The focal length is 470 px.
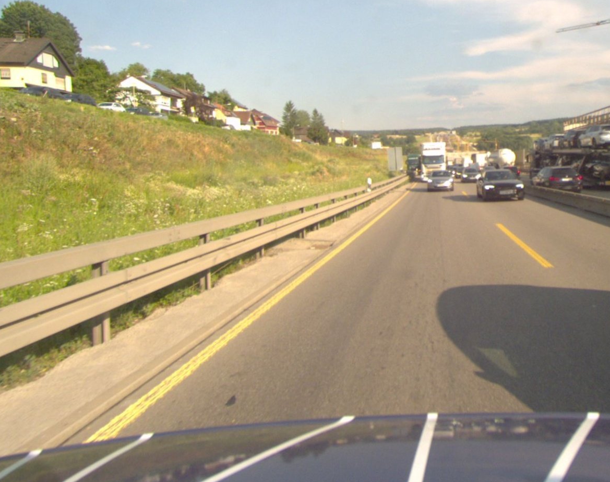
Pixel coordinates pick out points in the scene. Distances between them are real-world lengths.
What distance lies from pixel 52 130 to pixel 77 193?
9693 mm

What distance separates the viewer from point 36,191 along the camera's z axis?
16557 mm

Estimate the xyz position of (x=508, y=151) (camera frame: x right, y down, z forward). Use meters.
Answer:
(28.50, -12.23, 60.73)

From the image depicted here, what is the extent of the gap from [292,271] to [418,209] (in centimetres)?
1187

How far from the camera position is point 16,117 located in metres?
24.8

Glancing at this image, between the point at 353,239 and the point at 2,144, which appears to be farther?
the point at 2,144

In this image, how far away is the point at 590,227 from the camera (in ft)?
35.7

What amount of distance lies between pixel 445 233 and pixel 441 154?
118 ft

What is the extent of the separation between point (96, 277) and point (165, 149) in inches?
1324

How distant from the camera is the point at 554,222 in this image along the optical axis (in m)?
12.4

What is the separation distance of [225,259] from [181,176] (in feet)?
77.8

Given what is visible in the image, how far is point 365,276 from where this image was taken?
25.3 feet

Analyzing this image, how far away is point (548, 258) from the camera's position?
7.77 metres

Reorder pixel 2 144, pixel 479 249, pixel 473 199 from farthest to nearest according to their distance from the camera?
pixel 473 199
pixel 2 144
pixel 479 249

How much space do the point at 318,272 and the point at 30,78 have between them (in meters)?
68.6

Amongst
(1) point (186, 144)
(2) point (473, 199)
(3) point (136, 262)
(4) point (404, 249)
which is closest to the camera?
(3) point (136, 262)

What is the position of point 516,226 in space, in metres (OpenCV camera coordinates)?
(5.89, -0.32, 12.19)

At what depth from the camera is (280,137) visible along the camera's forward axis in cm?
7767

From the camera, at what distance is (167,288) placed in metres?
5.69

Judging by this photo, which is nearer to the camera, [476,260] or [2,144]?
[476,260]

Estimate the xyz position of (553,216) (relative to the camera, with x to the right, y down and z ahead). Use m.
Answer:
(8.01, -0.68, 13.83)

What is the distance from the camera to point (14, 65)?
64.9m

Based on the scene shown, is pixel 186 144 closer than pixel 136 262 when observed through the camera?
No
